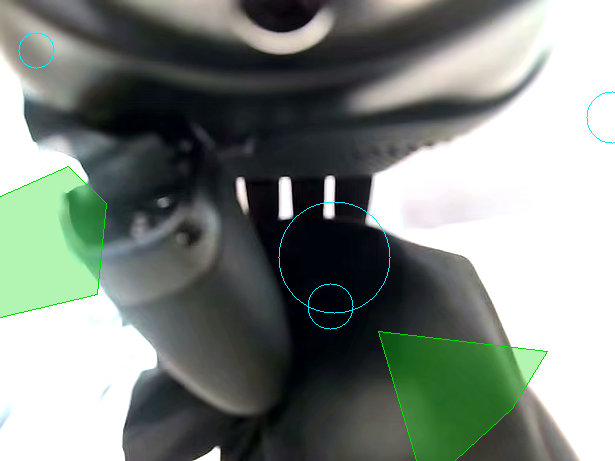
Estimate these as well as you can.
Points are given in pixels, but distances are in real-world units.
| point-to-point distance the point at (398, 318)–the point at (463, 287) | 1.5in |
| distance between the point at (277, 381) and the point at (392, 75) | 3.6in |
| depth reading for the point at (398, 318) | 4.7in |
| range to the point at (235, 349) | 3.2in |
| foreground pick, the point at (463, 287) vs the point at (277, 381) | the point at (277, 381) |
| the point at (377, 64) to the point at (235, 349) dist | 3.0in |
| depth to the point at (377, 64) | 2.1in |
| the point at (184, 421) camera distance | 7.6in |
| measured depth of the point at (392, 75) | 2.2in |
